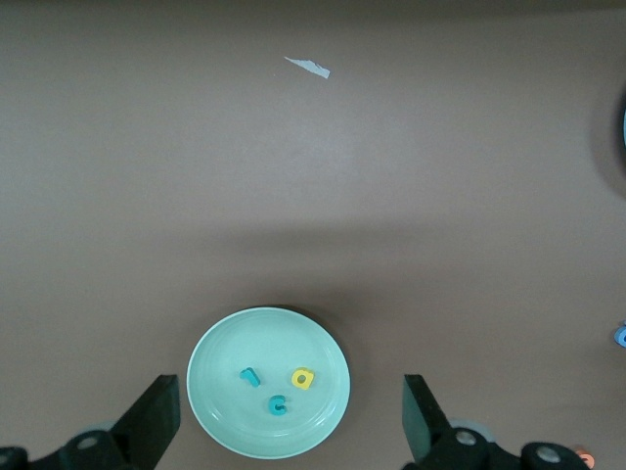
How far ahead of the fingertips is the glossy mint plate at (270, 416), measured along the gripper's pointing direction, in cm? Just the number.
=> 30.4
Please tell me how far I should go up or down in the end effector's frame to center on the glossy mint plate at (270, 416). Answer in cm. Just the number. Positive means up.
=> -19.3
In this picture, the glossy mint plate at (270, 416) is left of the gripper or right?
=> left
